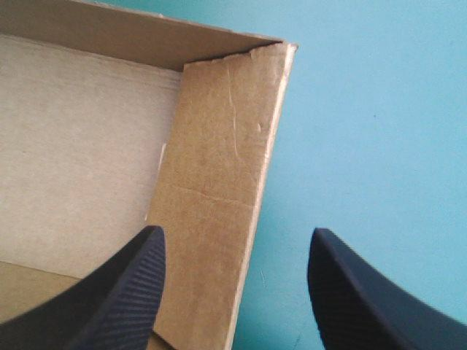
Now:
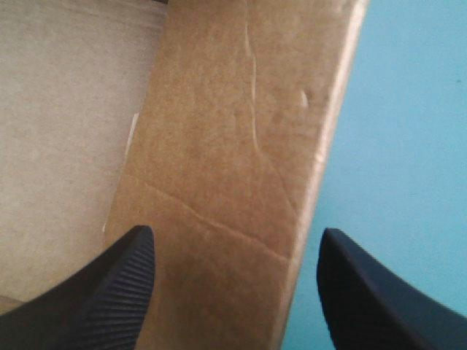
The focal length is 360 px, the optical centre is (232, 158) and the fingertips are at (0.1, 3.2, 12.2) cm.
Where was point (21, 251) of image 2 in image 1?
[81, 243]
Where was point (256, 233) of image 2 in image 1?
[237, 198]
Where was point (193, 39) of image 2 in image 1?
[199, 97]
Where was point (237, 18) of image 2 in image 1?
[224, 85]
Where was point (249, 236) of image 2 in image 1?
[234, 200]
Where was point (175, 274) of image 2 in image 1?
[195, 230]
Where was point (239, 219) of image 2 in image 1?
[229, 192]
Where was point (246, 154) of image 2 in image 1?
[232, 159]
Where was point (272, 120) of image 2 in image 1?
[244, 139]
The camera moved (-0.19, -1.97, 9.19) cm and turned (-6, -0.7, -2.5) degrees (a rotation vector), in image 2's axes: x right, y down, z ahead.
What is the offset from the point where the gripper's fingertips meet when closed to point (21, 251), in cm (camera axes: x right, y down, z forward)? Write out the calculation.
In image 1: (81, 243)
Lens distortion: small
Corrected for the turn = (81, 243) rotated by (6, 0.7, 2.5) degrees = (86, 197)
Parallax in x = 86 - 21 = 65 px
Pixels from centre = 86 - 232 = -146 px
Depth = (focal length * move right - pixels from centre * move ahead) / parallax = (360 * (-0.19) - (-146) * 9.19) / 65 = (-68.4 - (-1341.74)) / 65 = 1273.34 / 65 = 19.6 cm
Right of the camera = (x - centre x) * depth / focal length = (21 - 232) * 19.6 / 360 = -11.5 cm
Down from the camera = (y - centre y) * depth / focal length = (251 - 158) * 19.6 / 360 = 5.1 cm
From the fingertips = (right, down, depth) - fingertips = (-11.5, 5.1, 19.6) - (0.1, 3.2, 12.2) = (-11.6, 1.9, 7.4) cm
Between the fingers? no
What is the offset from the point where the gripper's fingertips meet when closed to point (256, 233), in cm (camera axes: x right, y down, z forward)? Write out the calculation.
In image 1: (237, 198)
Lens distortion: small
Corrected for the turn = (237, 198) rotated by (6, 0.7, 2.5) degrees = (240, 160)
Parallax in y = 160 - 233 = -73 px
Pixels from centre = 160 - 158 = 2 px
Depth = (focal length * move down - pixels from centre * move ahead) / parallax = (360 * (-1.97) - 2 * 9.19) / (-73) = (-709.2 - 18.38) / (-73) = -727.58 / (-73) = 10.0 cm
Right of the camera = (x - centre x) * depth / focal length = (256 - 232) * 10.0 / 360 = 0.7 cm
Down from the camera = (y - centre y) * depth / focal length = (233 - 158) * 10.0 / 360 = 2.1 cm
From the fingertips = (right, down, depth) - fingertips = (0.7, 2.1, 10.0) - (0.1, 3.2, 12.2) = (0.6, -1.1, -2.2) cm
Between the fingers? no
